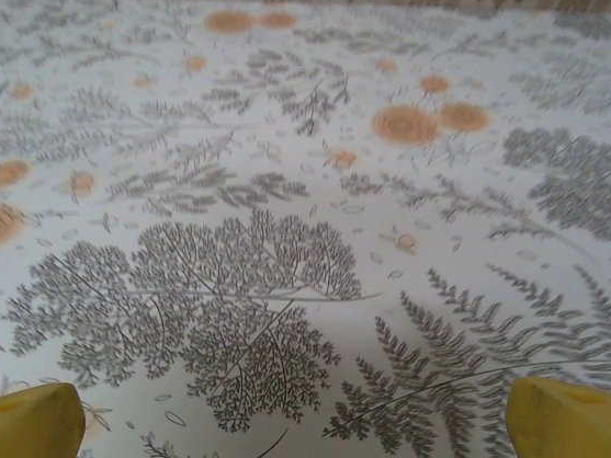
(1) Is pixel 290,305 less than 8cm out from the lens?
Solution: No.
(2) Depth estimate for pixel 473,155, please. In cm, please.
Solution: 26.0cm.
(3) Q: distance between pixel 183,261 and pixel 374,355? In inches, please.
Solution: 3.8in.
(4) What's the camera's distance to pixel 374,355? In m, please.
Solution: 0.176m.
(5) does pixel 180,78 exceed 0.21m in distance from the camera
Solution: Yes.
